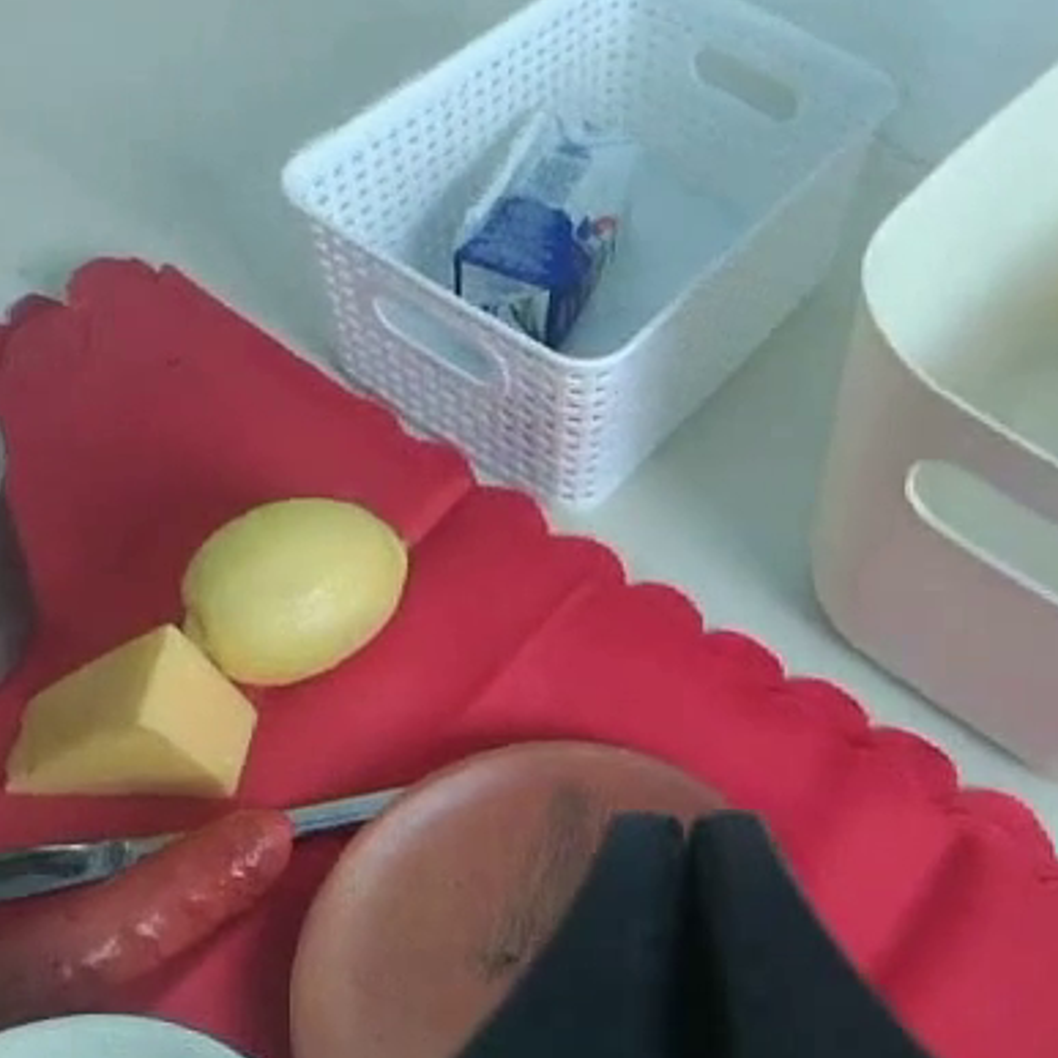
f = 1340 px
Before the grasp: does the lemon fit within a 100 millimetres grip aperture? Write 1 for yes and 0 for no.
1

Does the cheese measure wider than 70 millimetres across? Write 1 for yes and 0 for no.
0

Distance of the lemon near 291,589 relative to the cheese near 146,720?
About 57 millimetres apart.

How long is the cheese please?
It comes to about 70 millimetres.

